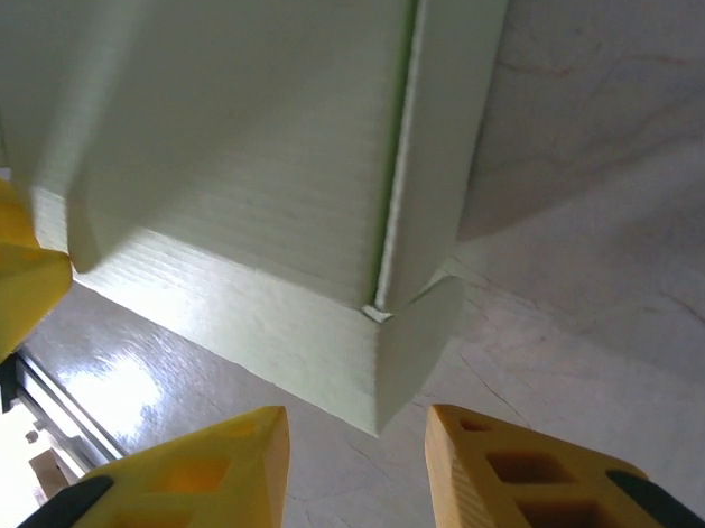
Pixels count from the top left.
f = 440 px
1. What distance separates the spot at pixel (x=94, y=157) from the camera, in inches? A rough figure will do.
5in
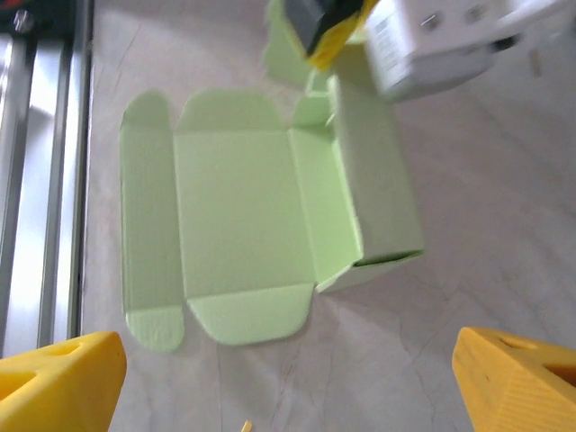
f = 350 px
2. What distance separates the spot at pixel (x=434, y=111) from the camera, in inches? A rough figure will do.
14in
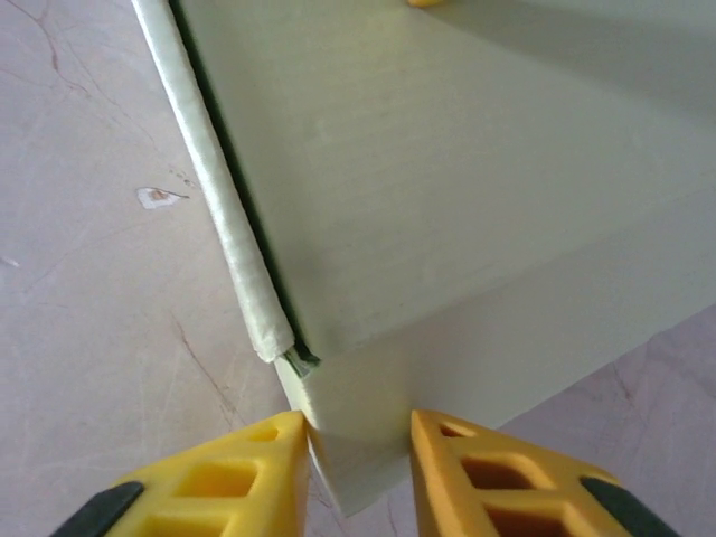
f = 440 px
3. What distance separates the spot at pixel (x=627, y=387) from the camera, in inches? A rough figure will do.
6in
